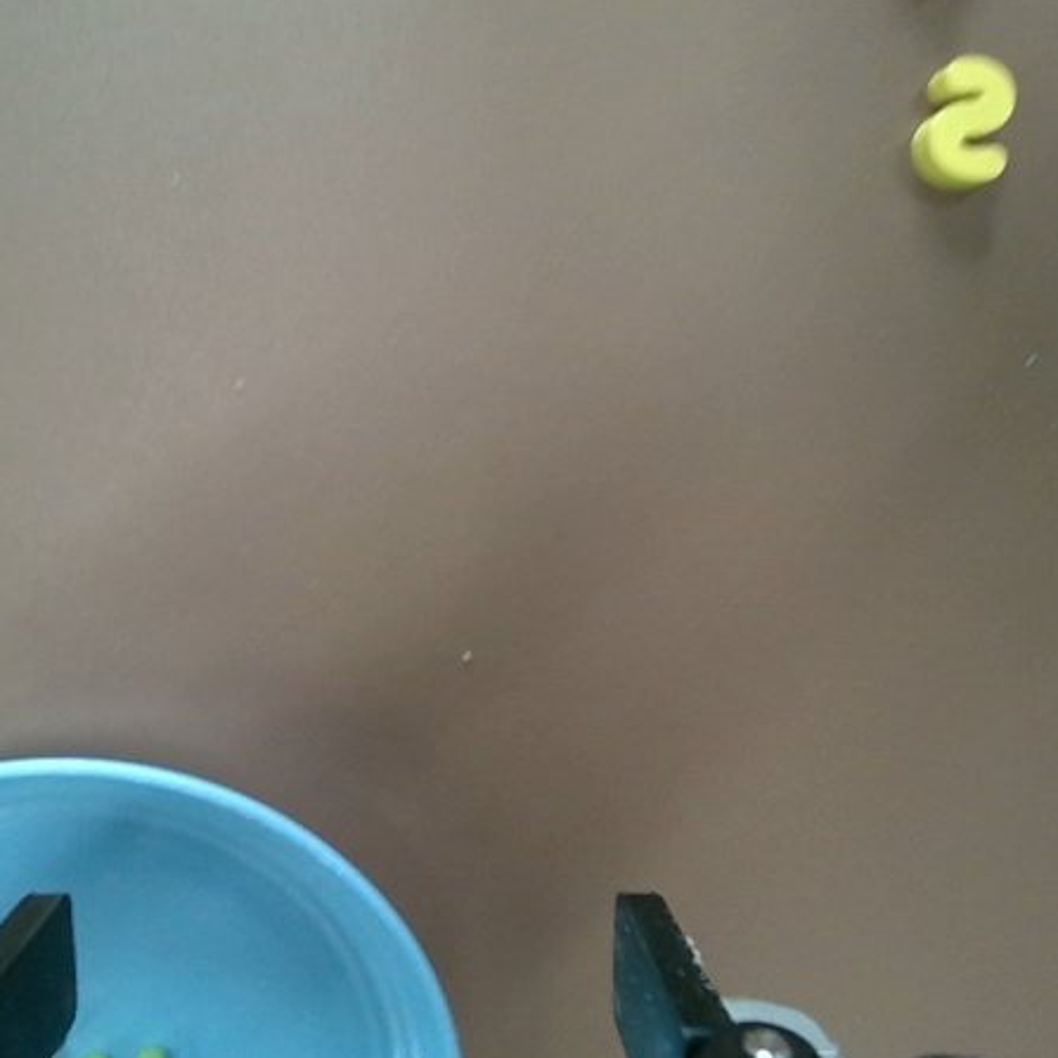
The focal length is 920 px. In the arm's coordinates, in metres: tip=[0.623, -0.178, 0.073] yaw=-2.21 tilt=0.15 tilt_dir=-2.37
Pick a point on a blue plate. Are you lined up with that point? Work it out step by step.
Blue plate: at (237, 947)
Going straight down, the gripper lands at: (322, 769)
Gap right in the picture ≈ -0.023 m
Gap up in the picture ≈ -0.042 m
Picture right, in the arm's axes = (cos(yaw), sin(yaw)) = (cos(-2.21), sin(-2.21)) = (-0.597, -0.803)
Picture up, in the arm's axes = (-sin(yaw), cos(yaw)) = (0.803, -0.597)
Move = gap right * picture right + gap up * picture up = -0.023 * (-0.597, -0.803) + (-0.042) * (0.803, -0.597) = (-0.020, 0.044) m
Goal = tip + move = (0.623, -0.178) + (-0.020, 0.044) = (0.603, -0.134) m
Length of the move = sqrt((-0.020)^2 + 0.044^2) = 0.048 m
Lined up (within 0.02 m)? 0.048 >= 0.02, so no
